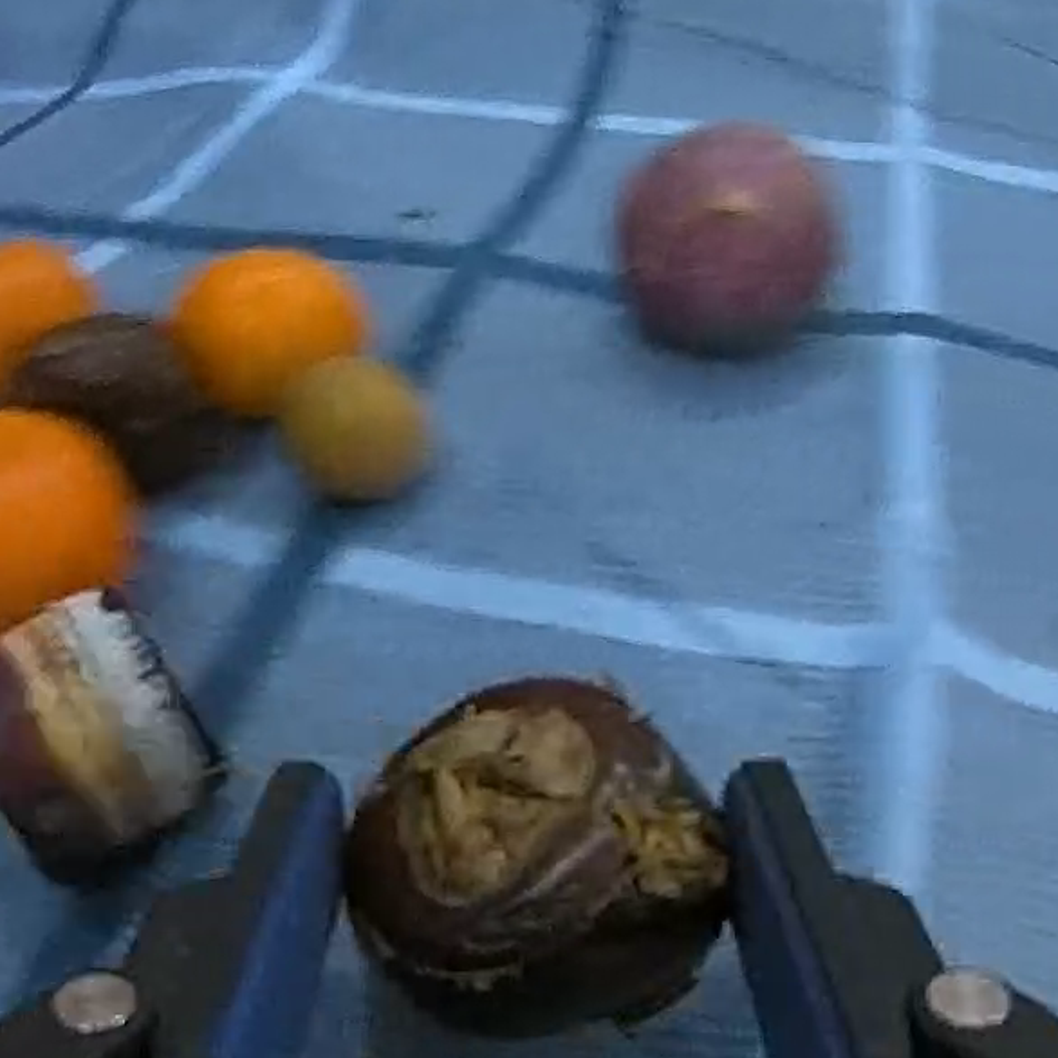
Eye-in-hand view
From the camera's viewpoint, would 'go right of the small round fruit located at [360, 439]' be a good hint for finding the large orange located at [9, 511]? no
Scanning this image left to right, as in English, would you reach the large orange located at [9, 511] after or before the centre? before
